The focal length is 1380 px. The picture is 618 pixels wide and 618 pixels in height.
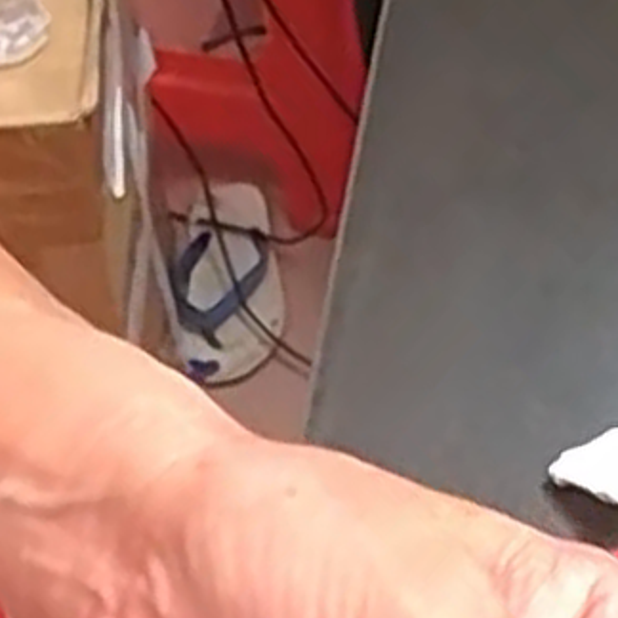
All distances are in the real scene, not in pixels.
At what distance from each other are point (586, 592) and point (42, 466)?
4.14 inches

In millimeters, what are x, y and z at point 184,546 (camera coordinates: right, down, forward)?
(-20, 39, 234)

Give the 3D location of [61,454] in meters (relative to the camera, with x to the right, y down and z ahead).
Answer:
(-0.046, 0.027, 0.268)

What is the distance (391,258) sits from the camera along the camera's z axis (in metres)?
0.381

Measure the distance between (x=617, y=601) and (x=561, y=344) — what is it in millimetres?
134

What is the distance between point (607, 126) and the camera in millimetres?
419

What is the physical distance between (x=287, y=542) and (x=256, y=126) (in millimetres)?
1052

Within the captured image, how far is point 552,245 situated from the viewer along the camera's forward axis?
0.383m

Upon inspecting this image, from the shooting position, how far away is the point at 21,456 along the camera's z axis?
0.273 m

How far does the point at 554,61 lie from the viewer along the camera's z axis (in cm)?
44.1

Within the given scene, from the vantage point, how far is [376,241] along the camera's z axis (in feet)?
1.267

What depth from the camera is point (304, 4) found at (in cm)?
114.2

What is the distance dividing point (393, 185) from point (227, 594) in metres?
0.195

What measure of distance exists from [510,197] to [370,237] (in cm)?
4.3

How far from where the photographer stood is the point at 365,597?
0.213 meters

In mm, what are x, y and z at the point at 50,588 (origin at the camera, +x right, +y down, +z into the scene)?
(-46, 50, 258)

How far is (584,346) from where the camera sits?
35.7cm
